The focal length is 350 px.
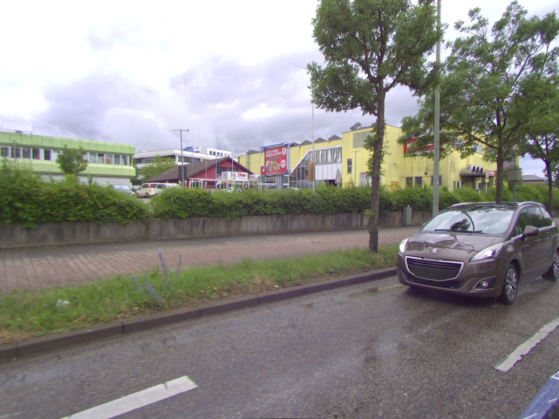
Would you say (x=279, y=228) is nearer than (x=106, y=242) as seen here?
No

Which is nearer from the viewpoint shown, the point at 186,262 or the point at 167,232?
the point at 186,262

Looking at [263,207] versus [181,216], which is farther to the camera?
[263,207]

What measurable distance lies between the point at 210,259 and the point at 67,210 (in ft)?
15.0

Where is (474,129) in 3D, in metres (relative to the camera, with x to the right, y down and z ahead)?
(8.15, -3.23, 14.35)

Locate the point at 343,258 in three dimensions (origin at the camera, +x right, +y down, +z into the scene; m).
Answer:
(1.43, 1.05, 7.67)

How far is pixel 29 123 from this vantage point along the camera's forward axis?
152 feet

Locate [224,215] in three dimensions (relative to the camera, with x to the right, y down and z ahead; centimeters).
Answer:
(-198, 19, 1265)

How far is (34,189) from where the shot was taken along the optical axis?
9073 millimetres

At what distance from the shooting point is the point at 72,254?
8.19 m

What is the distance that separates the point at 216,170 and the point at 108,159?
16.1 m

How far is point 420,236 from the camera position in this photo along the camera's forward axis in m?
6.23

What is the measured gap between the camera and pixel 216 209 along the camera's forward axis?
12448 millimetres

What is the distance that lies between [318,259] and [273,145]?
91.1 ft

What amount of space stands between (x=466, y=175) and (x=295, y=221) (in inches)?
1676

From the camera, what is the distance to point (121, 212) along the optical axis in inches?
413

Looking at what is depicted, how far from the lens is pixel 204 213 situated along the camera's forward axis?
39.8 feet

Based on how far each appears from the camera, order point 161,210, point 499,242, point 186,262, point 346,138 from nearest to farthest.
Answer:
point 499,242 → point 186,262 → point 161,210 → point 346,138

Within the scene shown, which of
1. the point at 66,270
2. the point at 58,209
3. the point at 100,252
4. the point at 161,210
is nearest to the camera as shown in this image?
the point at 66,270

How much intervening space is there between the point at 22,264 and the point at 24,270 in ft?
1.87

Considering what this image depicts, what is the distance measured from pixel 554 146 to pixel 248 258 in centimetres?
2053

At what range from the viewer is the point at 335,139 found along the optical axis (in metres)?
60.3

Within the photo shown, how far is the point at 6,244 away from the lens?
28.8 ft
